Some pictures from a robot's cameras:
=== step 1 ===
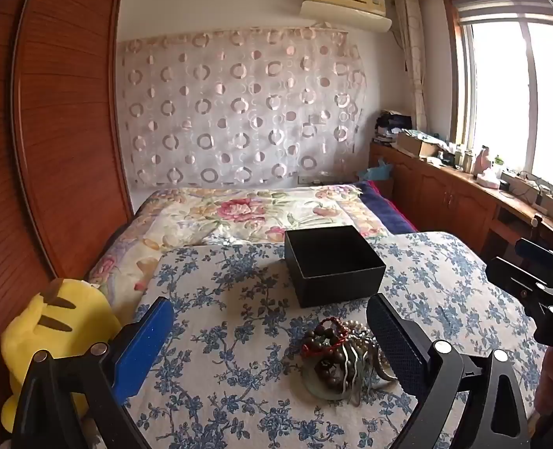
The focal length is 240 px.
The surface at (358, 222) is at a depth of 116 cm.
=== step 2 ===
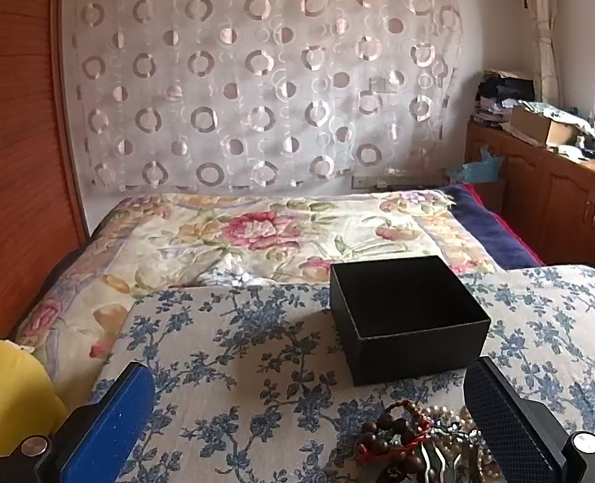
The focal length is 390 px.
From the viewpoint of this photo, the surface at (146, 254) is 109 cm away.
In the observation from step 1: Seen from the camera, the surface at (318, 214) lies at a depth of 125 cm.
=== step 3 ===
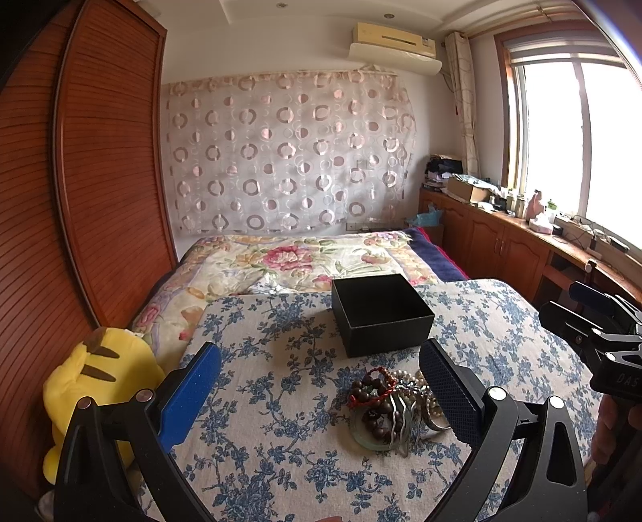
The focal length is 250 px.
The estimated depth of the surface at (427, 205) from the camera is 212 cm.
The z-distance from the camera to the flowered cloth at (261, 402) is 26 cm.
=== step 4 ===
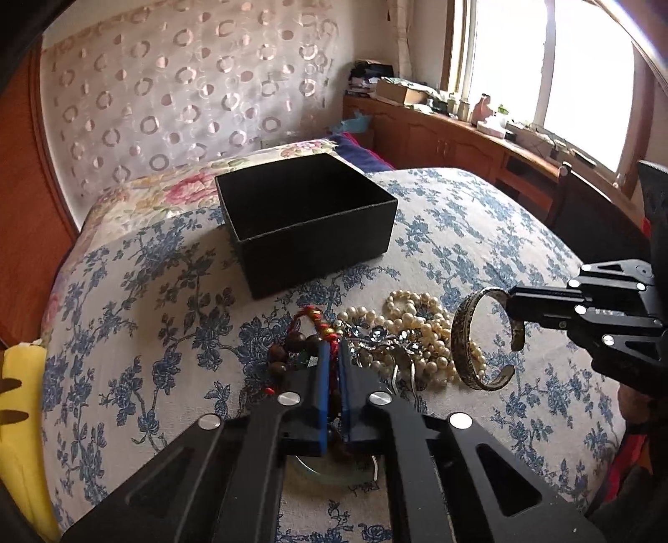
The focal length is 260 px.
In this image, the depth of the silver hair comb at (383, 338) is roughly 15 cm.
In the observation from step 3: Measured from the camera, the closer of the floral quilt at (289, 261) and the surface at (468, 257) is the floral quilt at (289, 261).
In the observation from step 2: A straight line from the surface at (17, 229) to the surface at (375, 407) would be 102 cm long.
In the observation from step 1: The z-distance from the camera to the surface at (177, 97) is 177 cm.
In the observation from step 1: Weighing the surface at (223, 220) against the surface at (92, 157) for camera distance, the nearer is the surface at (92, 157).
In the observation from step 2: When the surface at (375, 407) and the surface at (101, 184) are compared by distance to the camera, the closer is the surface at (375, 407).
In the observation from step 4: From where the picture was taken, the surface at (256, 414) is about 7 cm away.
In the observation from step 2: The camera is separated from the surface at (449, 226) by 133 cm.
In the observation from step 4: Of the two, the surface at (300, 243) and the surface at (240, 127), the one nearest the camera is the surface at (300, 243).
